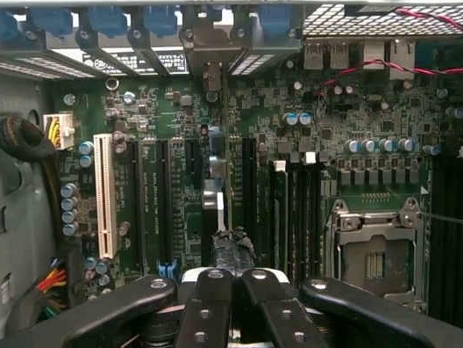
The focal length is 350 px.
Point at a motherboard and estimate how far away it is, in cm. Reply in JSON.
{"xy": [301, 163], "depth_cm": 24.3}
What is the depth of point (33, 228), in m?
0.223
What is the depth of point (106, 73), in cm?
22.5
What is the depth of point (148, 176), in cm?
24.9
